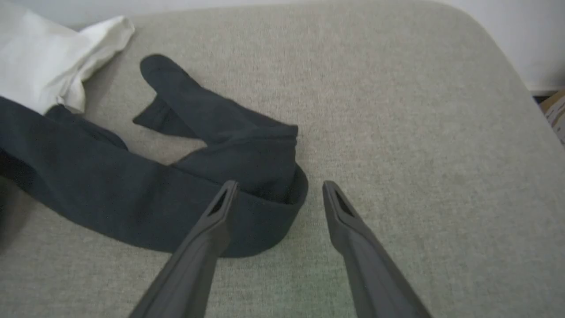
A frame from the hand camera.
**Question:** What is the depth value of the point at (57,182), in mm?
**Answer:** Roughly 130 mm from the viewpoint.

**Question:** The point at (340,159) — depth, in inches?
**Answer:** 6.2 in.

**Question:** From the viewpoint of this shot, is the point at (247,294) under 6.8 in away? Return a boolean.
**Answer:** true

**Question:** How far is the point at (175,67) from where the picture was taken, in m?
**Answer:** It's roughly 0.180 m from the lens.

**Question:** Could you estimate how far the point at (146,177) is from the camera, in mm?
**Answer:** The depth is 132 mm.

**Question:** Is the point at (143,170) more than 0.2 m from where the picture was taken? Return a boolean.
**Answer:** false

